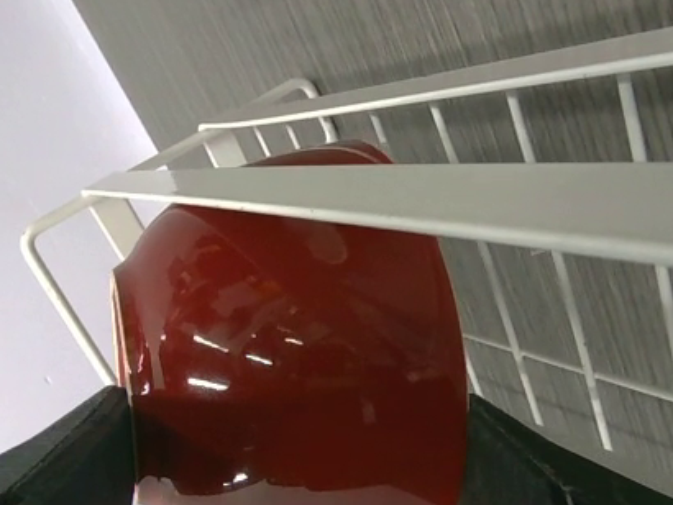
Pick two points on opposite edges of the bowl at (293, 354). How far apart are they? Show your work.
Actual size ~ 6.9 cm
Opposite edges: (127, 390), (466, 390)
Size in pixels = 466 - 127 = 339 px
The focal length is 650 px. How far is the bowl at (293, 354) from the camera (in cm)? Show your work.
Distance from the camera = focal length * actual size / size in pixels = 650 * 6.9 / 339 = 13.2 cm
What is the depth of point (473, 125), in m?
0.214
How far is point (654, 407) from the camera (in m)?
0.221
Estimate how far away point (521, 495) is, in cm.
10.0
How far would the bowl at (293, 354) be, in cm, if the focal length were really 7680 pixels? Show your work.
Distance from the camera = focal length * actual size / size in pixels = 7680 * 6.9 / 339 = 156.3 cm
